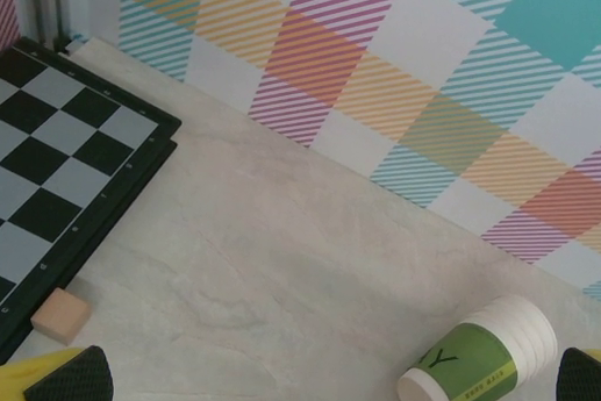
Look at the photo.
After the gripper moves 47 cm in its pointing direction, are the fingertips beyond the point level with the small wooden block at (64, 313)?
A. No
B. Yes
B. Yes
Where is the chessboard at (64, 148) vertically in the frame compared to the small wooden block at (64, 313), up or down?
A. up
B. down
A. up
From the gripper, is the chessboard at (64, 148) toward the right or left edge of the image?
A. right
B. left
B. left
